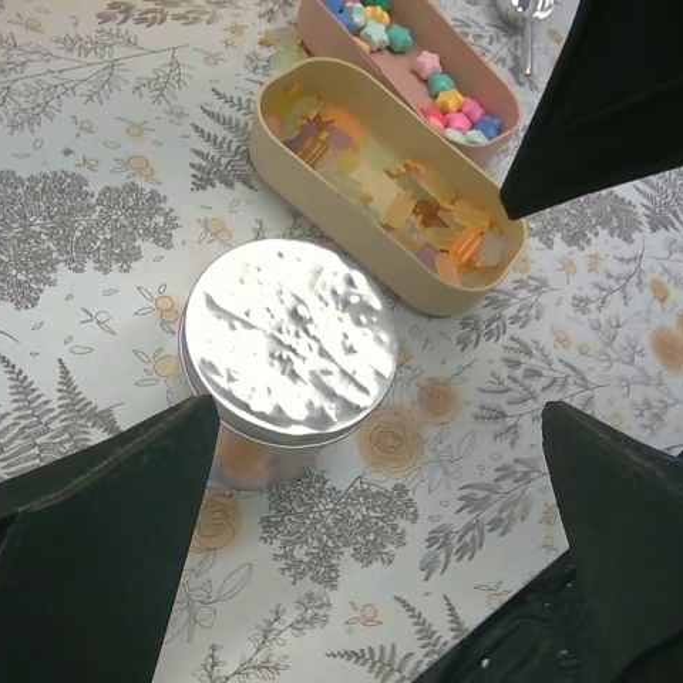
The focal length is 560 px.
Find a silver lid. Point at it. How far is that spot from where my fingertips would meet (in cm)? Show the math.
Where the fingertips would meet: pixel (377, 414), depth ~ 14.9 cm
Silver lid: pixel (288, 337), depth ~ 21.3 cm
Forward = object depth - fingertip depth = 21.3 - 14.9 = 6.4 cm
Right of the fingertips ~ -3.5 cm
Down from the fingertips ~ -2.1 cm
Straight-line distance = sqrt(forward**2 + right**2 + down**2) = sqrt(6.4**2 + (-3.5)**2 + (-2.1)**2) = 7.6 cm
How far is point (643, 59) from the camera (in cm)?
17.1
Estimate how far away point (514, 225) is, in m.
0.38
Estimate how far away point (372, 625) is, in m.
0.28
